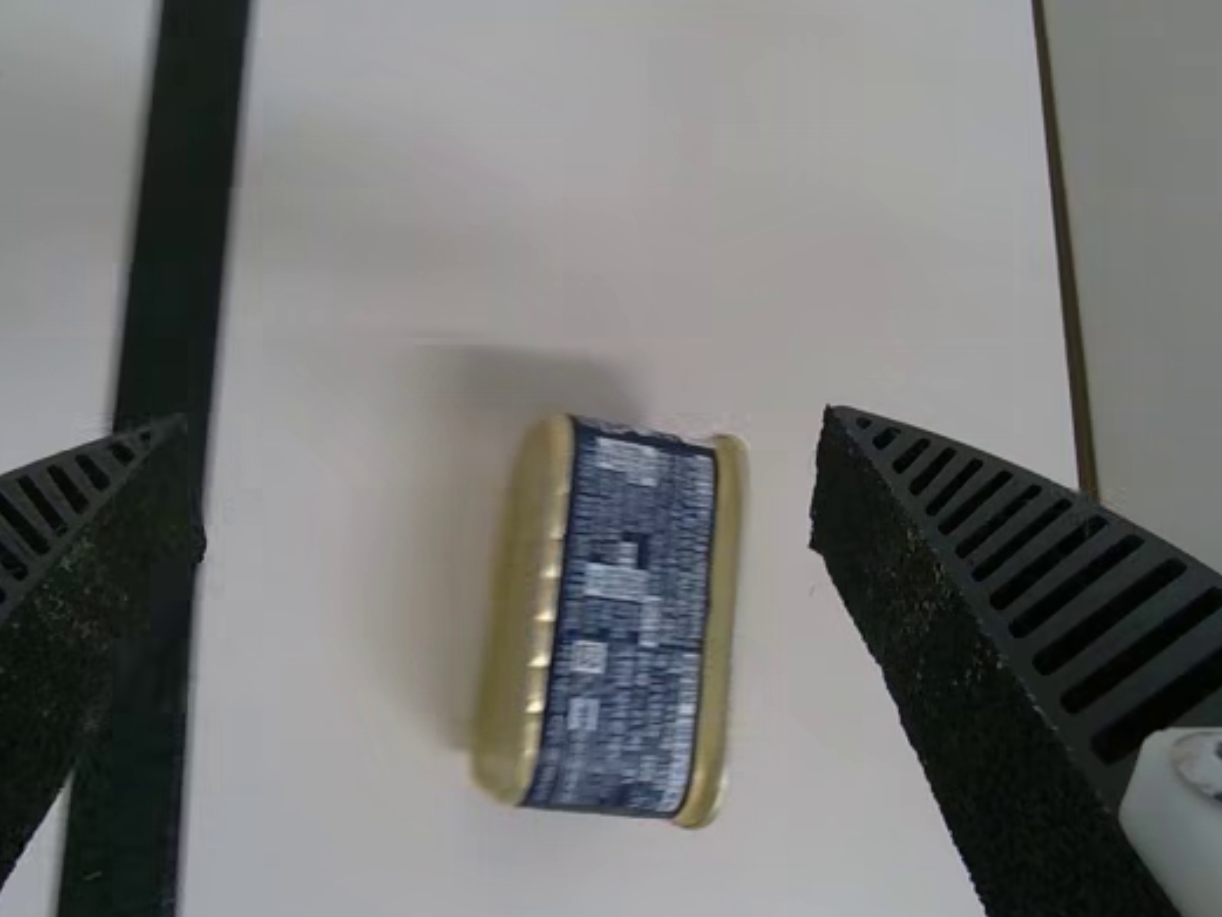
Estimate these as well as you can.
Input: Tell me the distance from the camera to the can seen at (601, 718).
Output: ~21.4 centimetres
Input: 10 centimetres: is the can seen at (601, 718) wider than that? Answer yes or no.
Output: no
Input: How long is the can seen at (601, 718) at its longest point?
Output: ~9.1 centimetres
